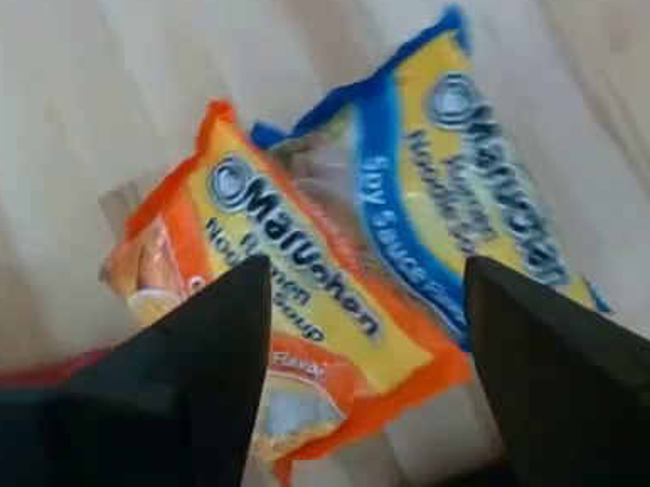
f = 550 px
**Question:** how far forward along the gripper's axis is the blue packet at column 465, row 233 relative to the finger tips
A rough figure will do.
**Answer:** ~94 millimeters.

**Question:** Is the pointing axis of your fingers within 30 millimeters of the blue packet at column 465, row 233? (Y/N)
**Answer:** N.

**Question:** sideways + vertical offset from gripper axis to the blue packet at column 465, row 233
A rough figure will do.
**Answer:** 45 millimeters right, 35 millimeters down.

